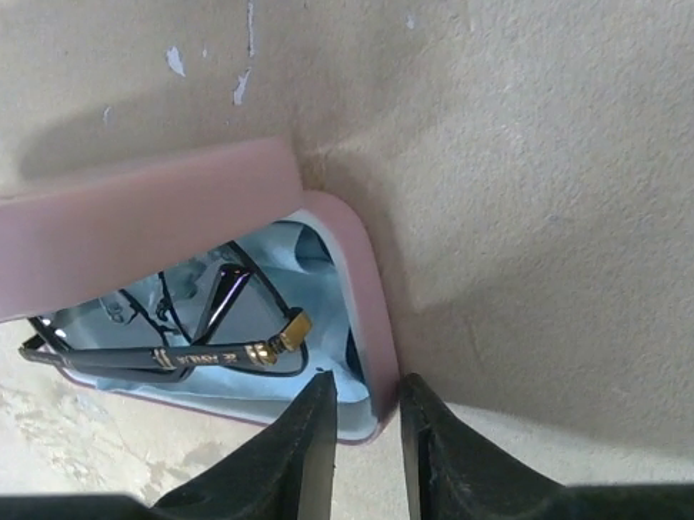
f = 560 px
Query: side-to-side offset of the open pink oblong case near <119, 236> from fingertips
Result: 3 cm to the left
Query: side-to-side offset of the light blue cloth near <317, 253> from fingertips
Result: 1 cm to the left
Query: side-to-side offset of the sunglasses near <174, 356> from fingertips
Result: 5 cm to the left
